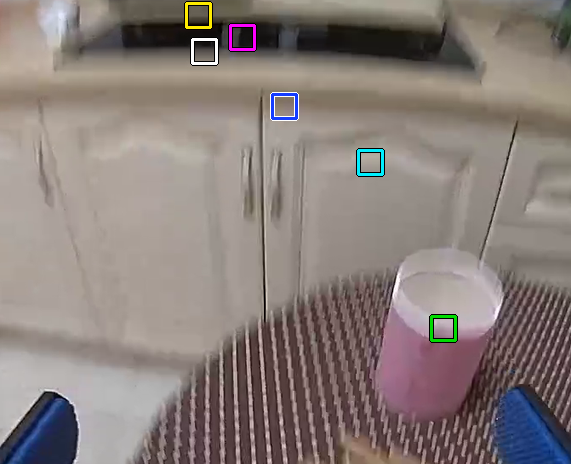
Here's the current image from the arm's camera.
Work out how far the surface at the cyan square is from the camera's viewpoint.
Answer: ~32.1 inches
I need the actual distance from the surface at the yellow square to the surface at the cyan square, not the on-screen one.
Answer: ~15.0 inches
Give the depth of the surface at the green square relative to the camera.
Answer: ~12.5 inches
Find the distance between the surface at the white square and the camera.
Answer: ~31.4 inches
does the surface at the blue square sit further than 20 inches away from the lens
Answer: yep
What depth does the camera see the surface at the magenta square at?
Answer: ~32.9 inches
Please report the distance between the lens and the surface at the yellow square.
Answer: ~32.7 inches
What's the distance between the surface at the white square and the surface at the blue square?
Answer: ~6.4 inches
